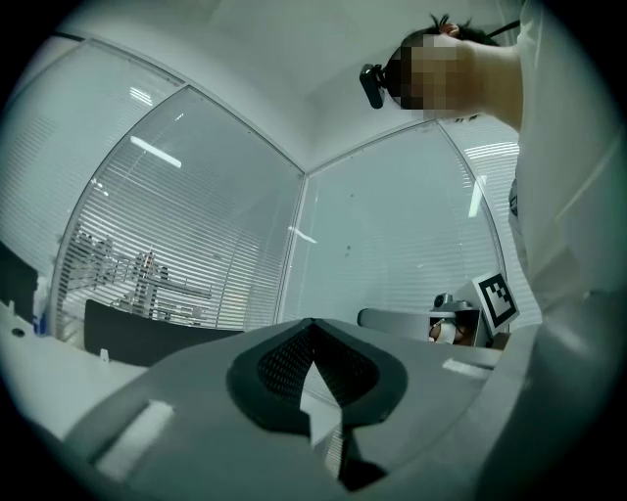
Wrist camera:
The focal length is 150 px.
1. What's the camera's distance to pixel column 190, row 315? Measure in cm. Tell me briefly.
Maybe 56.3cm.
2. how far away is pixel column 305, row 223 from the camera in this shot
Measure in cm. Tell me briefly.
Its depth is about 113.8cm.
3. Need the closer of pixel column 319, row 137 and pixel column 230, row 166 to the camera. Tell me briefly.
Pixel column 230, row 166 is the nearer one.
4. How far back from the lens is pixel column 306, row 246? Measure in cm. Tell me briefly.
It's about 103.9cm away.
